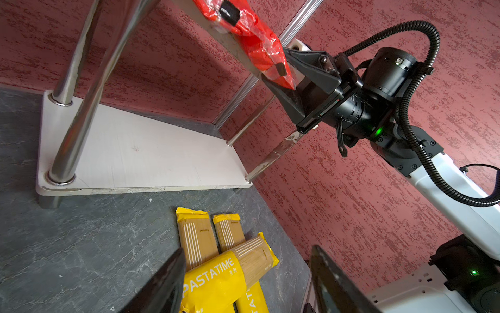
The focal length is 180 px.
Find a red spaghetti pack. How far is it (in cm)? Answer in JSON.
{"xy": [231, 14], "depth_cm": 13.6}
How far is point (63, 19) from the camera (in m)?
0.327
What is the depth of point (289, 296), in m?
0.507
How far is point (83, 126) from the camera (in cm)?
19.8
